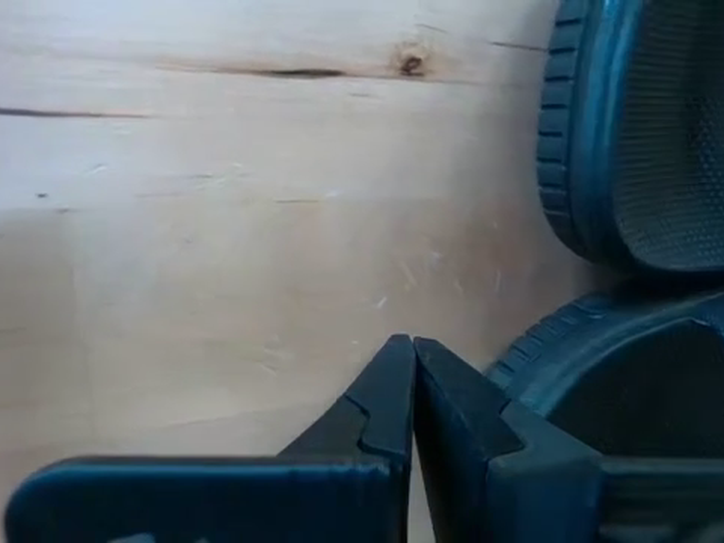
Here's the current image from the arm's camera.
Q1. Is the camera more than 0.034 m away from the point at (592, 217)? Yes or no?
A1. yes

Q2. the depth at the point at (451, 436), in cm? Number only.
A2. 7.3

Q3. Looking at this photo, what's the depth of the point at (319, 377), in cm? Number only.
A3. 10.8

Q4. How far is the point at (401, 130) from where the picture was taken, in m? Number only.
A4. 0.100

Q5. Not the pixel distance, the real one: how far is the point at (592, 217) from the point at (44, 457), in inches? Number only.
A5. 4.3

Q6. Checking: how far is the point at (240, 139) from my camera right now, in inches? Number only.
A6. 3.6

